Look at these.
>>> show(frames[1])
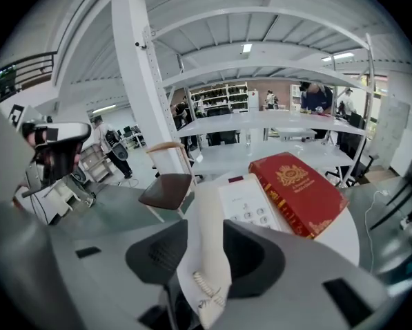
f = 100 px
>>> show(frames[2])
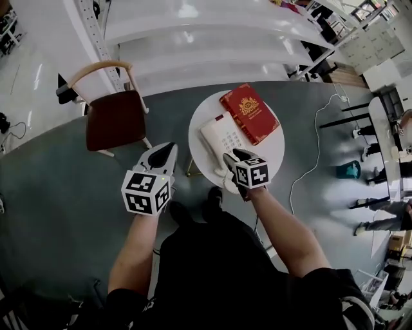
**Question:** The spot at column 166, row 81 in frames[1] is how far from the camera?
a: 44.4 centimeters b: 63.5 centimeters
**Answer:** b

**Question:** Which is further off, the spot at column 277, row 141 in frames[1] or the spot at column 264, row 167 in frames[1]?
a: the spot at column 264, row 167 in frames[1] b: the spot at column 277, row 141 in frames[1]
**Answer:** b

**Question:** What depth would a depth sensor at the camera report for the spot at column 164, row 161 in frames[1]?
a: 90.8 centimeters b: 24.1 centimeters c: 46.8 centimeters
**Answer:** a

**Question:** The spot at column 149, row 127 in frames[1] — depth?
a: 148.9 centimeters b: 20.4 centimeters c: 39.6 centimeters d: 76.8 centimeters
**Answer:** d

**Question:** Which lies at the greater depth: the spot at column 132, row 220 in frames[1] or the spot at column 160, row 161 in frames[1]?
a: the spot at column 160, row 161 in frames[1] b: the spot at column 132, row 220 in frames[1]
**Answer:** b

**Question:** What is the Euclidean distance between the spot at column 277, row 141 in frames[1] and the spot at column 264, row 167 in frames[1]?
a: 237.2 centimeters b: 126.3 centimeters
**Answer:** b

